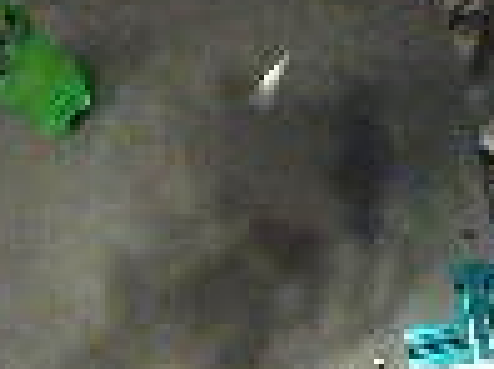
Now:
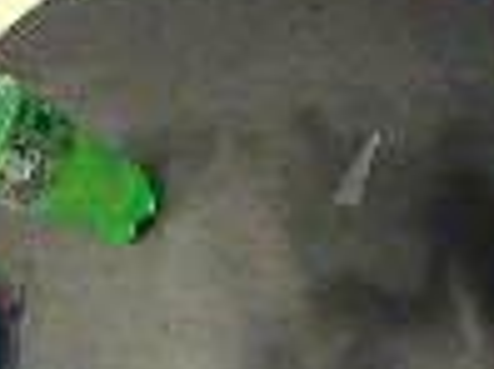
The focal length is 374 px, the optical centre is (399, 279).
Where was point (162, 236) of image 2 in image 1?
[93, 129]
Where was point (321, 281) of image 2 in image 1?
[230, 174]
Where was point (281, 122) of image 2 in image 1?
[212, 35]
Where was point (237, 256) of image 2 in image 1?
[158, 149]
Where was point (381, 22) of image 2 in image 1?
out of view
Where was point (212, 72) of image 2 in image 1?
out of view
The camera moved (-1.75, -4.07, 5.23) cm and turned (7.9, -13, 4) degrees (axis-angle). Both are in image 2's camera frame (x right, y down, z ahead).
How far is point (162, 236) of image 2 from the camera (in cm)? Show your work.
Same point in image 1: (93, 129)
Lens distortion: too large to triangulate
Depth ≈ 29.1 cm
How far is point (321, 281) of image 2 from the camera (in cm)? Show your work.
Same point in image 1: (230, 174)
Lens distortion: too large to triangulate
Depth ≈ 27.3 cm
